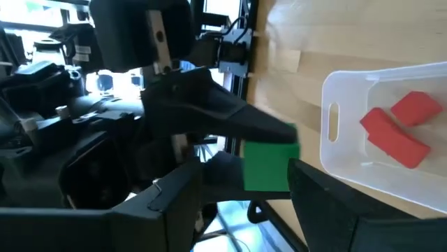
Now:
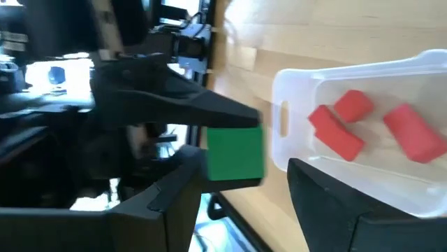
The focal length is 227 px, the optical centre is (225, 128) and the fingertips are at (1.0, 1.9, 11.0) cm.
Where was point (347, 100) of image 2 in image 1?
[407, 102]
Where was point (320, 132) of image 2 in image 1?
[375, 137]
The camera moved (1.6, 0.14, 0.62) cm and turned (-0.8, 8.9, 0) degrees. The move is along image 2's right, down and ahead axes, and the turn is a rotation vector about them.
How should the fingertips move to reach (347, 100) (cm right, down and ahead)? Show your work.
Match in image 1: (407, 102)
Lens distortion: small
Corrected for the turn = (407, 102) rotated by (0.8, -8.9, 0) degrees = (355, 102)
Shift in x = 355 − 347 = 8 px, too small to triangulate
Depth by eye ≈ 28.4 cm
Right of the camera = (x − centre x) × depth ÷ focal length = (347 − 225) × 28.4 ÷ 227 = 15.3 cm
Down from the camera = (y − centre y) × depth ÷ focal length = (100 − 128) × 28.4 ÷ 227 = -3.5 cm
Offset = (right, down, depth) − fingertips = (15.3, -3.5, 28.4) − (1.0, 1.9, 11.0) = (14.3, -5.4, 17.4) cm
Between the fingers? no
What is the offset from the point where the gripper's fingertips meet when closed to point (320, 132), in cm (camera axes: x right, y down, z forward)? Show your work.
Match in image 1: (375, 137)
Lens distortion: small
Corrected for the turn = (375, 137) rotated by (0.8, -8.9, 0) degrees = (329, 133)
Shift in x = 329 − 320 = 9 px, too small to triangulate
Depth by eye ≈ 32.1 cm
Right of the camera ≈ 13.6 cm
Down from the camera ≈ 0.6 cm
Offset = (right, down, depth) − fingertips = (13.6, 0.6, 32.1) − (1.0, 1.9, 11.0) = (12.6, -1.3, 21.1) cm
Between the fingers? no
